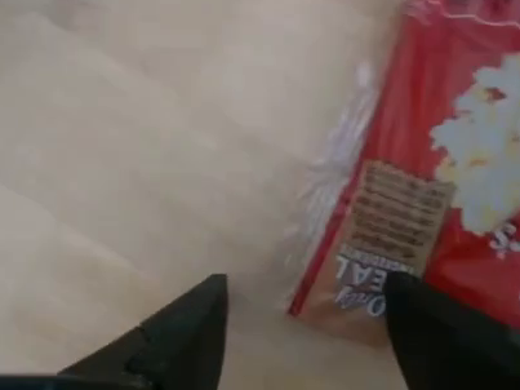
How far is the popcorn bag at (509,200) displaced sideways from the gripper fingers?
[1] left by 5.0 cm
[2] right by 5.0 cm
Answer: 2
